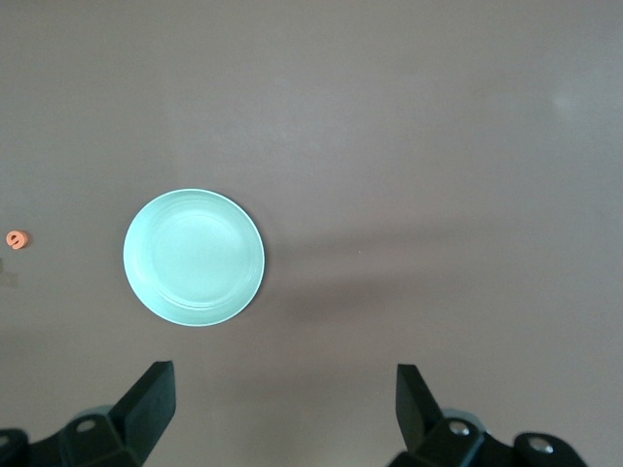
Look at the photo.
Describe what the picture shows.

A round, pale turquoise plate lies on a plain greyish surface with a small orange object to its left, and two black gripper fingers reach in from the bottom edge.

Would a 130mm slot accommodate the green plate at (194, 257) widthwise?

No.

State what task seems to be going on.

The gripper may be about to pick up the plate, though it isn't touching anything yet.

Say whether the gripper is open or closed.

It is open.

